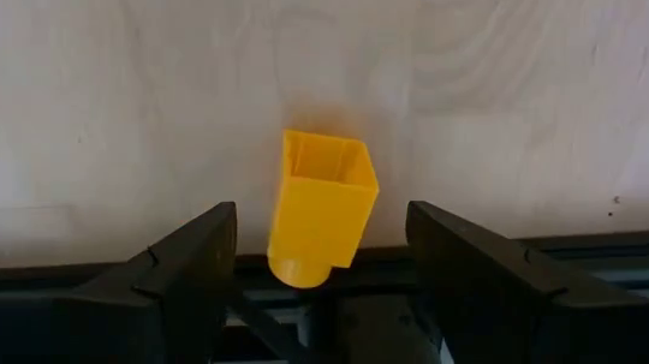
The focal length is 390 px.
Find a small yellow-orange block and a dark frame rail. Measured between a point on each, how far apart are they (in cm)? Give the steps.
Small yellow-orange block: pixel (322, 212), depth ≈ 11.8 cm
Dark frame rail: pixel (474, 256), depth ≈ 7.3 cm
Gap in the image plane ≈ 2.4 cm
Depth gap = 11.8 - 7.3 = 4.5 cm
Straight-line distance = √(gap in the image plane² + depth gap²) = √(2.4² + 4.5²) = 5.1 cm
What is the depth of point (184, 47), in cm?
13.4
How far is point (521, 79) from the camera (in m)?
0.141
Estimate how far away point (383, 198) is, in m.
0.169
